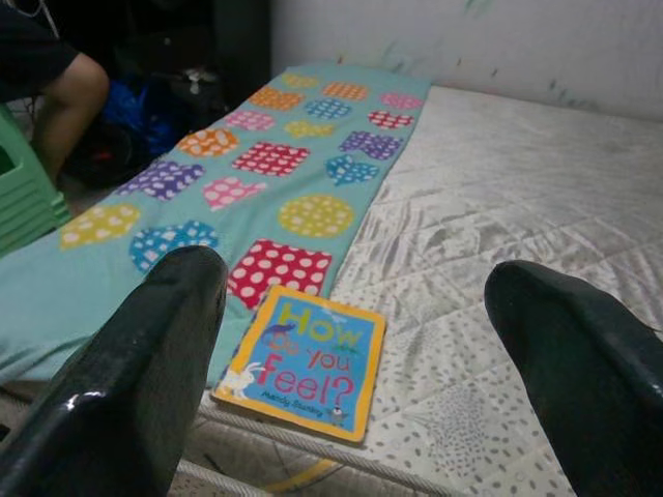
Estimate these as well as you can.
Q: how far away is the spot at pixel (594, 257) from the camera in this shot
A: about 74.8 cm
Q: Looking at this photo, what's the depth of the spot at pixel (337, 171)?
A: about 92.4 cm
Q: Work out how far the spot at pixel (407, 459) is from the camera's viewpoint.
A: about 44.4 cm
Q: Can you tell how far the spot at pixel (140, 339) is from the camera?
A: about 6.3 cm
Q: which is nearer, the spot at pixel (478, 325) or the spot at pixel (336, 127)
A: the spot at pixel (478, 325)
